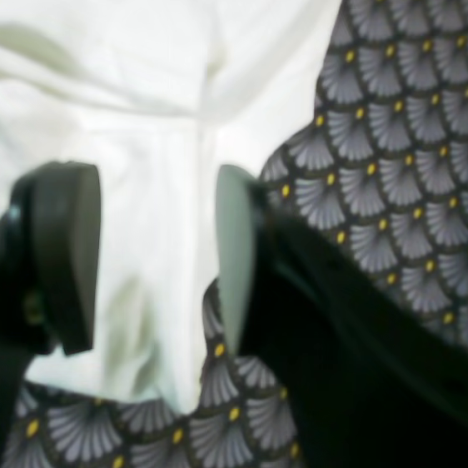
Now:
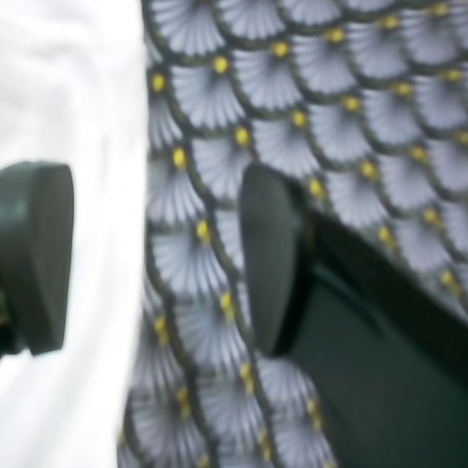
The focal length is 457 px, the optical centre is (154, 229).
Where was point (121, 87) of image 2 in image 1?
[180, 81]
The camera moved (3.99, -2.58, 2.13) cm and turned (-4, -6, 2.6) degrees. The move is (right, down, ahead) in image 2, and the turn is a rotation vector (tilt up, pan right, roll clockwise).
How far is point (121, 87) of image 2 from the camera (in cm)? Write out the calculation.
Match in image 1: (180, 81)
Lens distortion: small
Without the rotation = (180, 81) rotated by (4, 6, -2.6) degrees = (222, 41)
Disparity in x = 222 - 121 = 101 px
Pixels from centre = 222 - 154 = 68 px
Depth = (focal length × move right - pixels from centre × move ahead) / disparity = (457 × 3.99 - 68 × 2.13) / 101 = (1823.43 - 144.84) / 101 = 1678.59 / 101 = 16.6 cm
